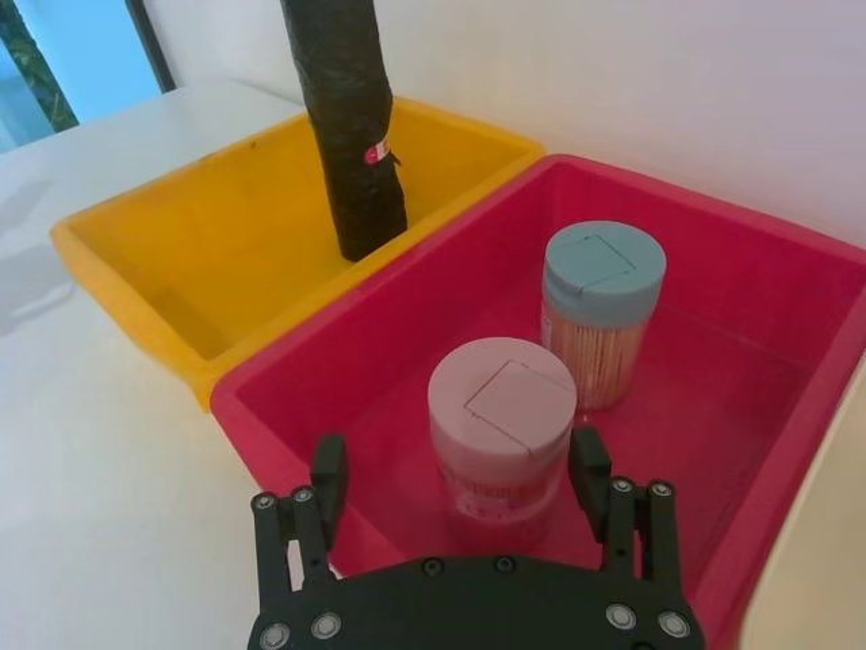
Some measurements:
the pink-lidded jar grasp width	2 inches
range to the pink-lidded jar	7 inches
